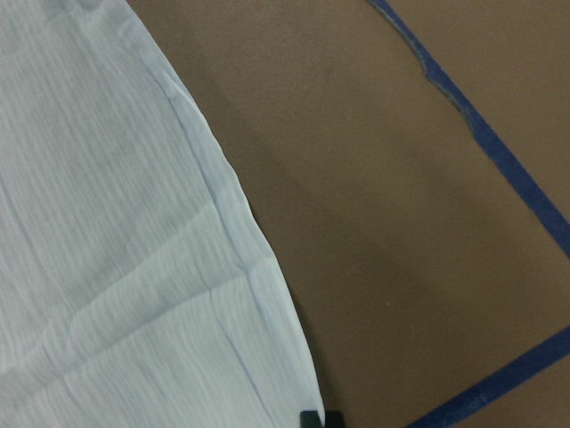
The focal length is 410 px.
The camera is separated from point [314, 97] by 22.7 cm.
The camera is separated from point [15, 123] by 26.0 cm.
The camera is separated from point [237, 286] by 21.7 cm.
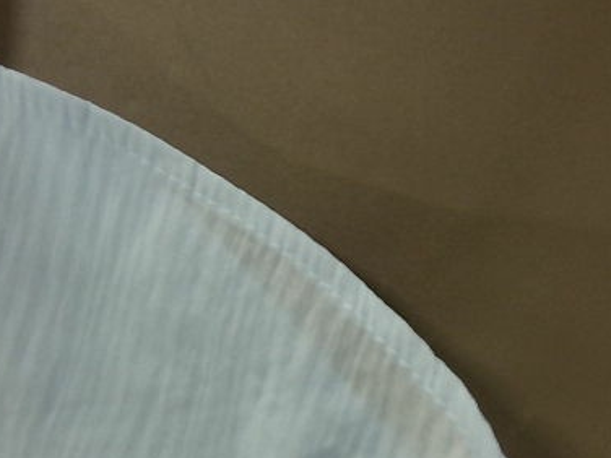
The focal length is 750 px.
The camera is separated from point [36, 226] by 18.8 cm.
The camera is separated from point [306, 455] by 16.8 cm.
The camera is separated from point [610, 382] by 17.0 cm.
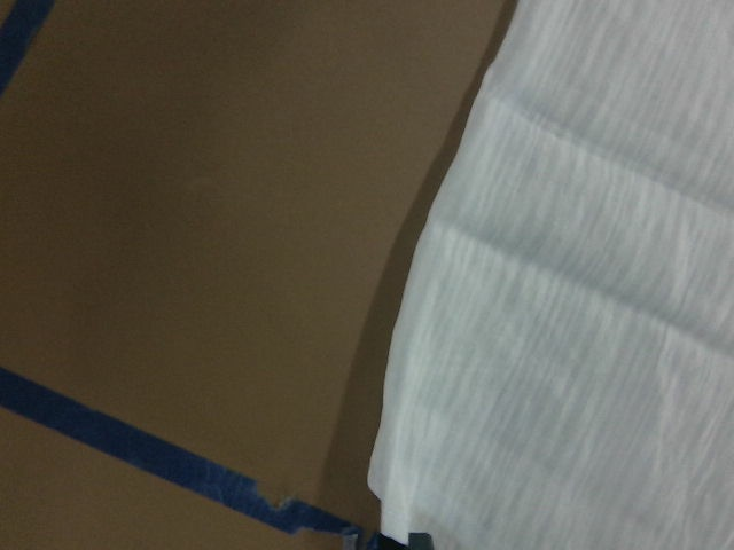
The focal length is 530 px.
The camera is separated from point [284, 485] by 16.1 cm.
The camera is separated from point [96, 256] by 15.8 cm.
The camera is separated from point [709, 429] by 17.4 cm.
